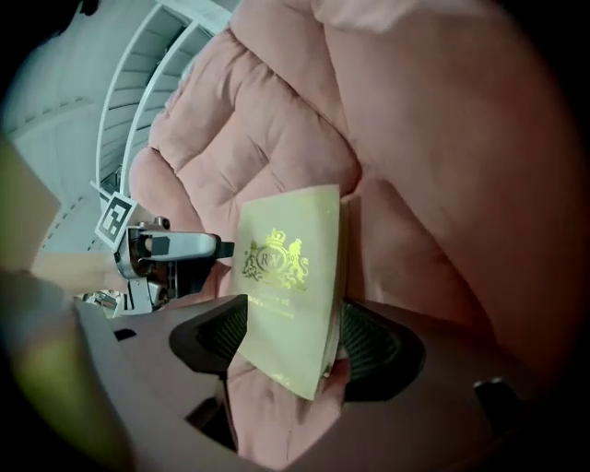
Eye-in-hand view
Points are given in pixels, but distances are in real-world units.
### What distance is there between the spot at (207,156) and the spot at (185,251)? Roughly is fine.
25 centimetres

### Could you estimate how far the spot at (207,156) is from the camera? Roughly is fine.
25 centimetres

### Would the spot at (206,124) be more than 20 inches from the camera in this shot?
no

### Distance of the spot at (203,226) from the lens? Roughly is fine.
31 centimetres

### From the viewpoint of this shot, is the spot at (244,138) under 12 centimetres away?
no

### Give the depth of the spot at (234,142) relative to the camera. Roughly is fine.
22 centimetres

